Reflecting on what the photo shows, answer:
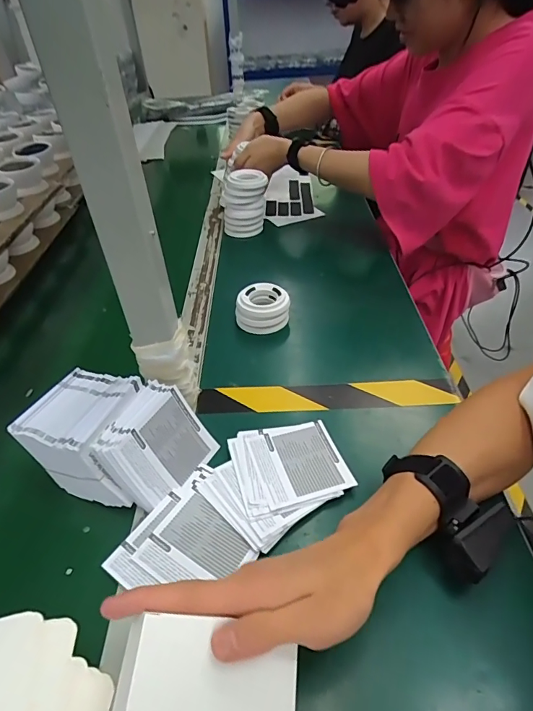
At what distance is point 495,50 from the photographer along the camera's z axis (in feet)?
2.29

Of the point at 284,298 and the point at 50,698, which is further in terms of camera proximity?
the point at 284,298

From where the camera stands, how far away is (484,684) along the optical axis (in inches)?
20.76

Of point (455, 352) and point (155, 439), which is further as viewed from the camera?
point (455, 352)

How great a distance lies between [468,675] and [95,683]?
487 millimetres

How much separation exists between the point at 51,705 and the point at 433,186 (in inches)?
29.46

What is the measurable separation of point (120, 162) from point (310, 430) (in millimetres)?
300

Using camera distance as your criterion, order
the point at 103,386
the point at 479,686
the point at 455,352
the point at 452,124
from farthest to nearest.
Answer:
the point at 455,352 → the point at 452,124 → the point at 479,686 → the point at 103,386

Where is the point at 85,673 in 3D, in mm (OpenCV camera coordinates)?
(-128, 224, 297)

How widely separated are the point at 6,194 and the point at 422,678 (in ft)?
3.23

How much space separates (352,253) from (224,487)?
22.78 inches

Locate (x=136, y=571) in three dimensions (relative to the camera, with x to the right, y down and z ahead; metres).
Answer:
(-0.106, 0.176, 0.344)

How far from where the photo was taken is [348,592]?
0.871 ft

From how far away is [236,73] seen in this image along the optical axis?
2.05 m

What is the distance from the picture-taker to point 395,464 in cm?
37.1

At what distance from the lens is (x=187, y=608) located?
0.24 metres

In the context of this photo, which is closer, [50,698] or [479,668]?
[50,698]

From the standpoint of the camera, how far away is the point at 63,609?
2.109 feet

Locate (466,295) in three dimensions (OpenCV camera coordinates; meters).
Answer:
(0.437, -0.132, 0.921)

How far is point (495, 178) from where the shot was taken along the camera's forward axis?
69.0 cm

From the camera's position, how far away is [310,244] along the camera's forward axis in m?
0.83

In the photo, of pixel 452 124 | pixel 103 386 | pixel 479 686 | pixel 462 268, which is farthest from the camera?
pixel 462 268

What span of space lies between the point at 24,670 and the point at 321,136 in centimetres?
137.1
